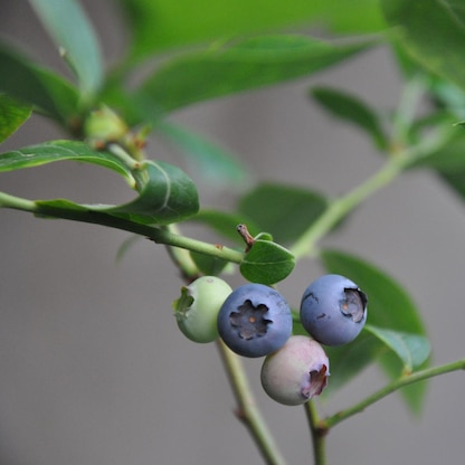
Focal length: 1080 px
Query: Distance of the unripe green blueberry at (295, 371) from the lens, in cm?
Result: The unripe green blueberry at (295, 371) sits about 19.6 centimeters away.
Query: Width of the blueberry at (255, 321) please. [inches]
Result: About 0.5 inches, judging by the image.
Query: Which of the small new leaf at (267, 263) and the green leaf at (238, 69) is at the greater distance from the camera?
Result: The green leaf lies farther out.
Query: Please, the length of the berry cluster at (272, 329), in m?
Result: Looks like 0.034 meters.
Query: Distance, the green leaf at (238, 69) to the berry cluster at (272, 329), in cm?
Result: Best guess: 8.0 centimeters.
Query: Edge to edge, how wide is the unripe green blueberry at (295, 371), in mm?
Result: Roughly 13 millimeters.
